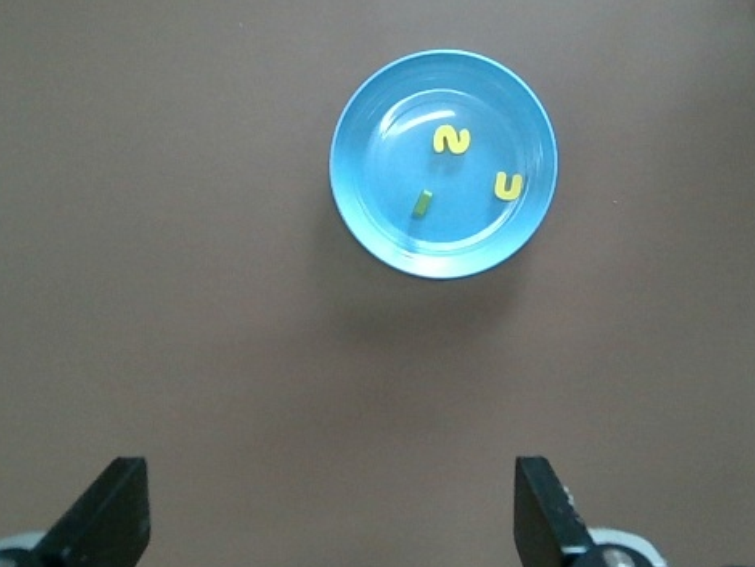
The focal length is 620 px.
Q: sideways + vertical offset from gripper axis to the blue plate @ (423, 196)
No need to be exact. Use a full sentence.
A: Pointing the fingers straight at the blue plate @ (423, 196) calls for a shift of 5 centimeters right and 6 centimeters up.
